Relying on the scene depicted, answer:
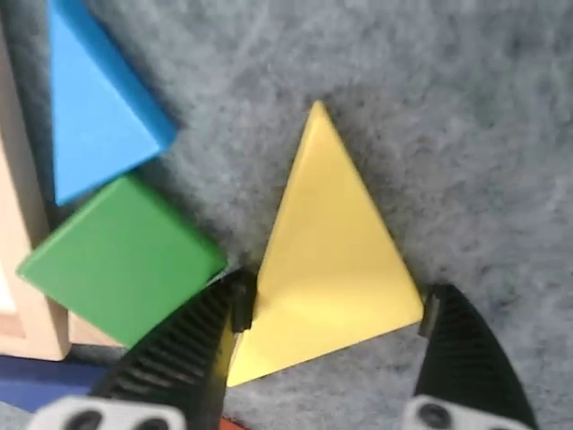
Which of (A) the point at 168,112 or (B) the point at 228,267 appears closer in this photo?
(A) the point at 168,112

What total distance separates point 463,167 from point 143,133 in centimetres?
6.9

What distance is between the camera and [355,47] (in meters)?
0.077

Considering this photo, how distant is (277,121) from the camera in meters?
0.087

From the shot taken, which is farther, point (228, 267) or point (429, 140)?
point (228, 267)

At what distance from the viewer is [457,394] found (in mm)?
79

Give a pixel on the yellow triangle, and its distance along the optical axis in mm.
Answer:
(331, 260), 104 mm

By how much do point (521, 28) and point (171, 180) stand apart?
7.9cm

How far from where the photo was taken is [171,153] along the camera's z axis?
0.308 ft

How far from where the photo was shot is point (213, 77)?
8.3 cm

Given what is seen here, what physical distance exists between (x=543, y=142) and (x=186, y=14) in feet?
0.253

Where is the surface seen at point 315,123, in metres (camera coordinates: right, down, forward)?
(0.007, -0.018, 0.083)

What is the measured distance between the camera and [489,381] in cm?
8.1

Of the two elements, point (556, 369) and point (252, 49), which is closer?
point (252, 49)

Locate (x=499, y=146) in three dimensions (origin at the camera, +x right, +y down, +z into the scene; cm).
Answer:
(4.6, -1.4, 8.7)

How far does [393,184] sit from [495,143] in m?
0.022

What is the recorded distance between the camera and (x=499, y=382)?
81 millimetres

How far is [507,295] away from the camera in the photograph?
112 mm
